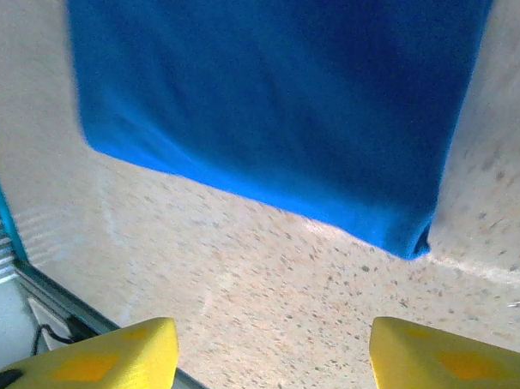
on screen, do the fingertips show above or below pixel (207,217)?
below

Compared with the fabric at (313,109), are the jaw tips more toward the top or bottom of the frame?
bottom

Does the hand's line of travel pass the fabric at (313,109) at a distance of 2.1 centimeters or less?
no

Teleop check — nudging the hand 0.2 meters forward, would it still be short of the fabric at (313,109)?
no

